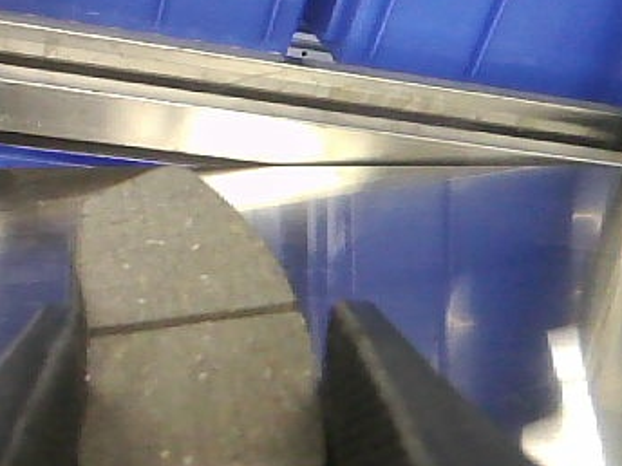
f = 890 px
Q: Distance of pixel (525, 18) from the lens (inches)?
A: about 31.0 in
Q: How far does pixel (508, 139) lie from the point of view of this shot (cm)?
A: about 76.4 cm
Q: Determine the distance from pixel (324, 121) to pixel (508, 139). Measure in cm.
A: about 17.1 cm
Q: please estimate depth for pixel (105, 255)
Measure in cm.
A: about 12.1 cm
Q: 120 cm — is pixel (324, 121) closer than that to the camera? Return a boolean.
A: true
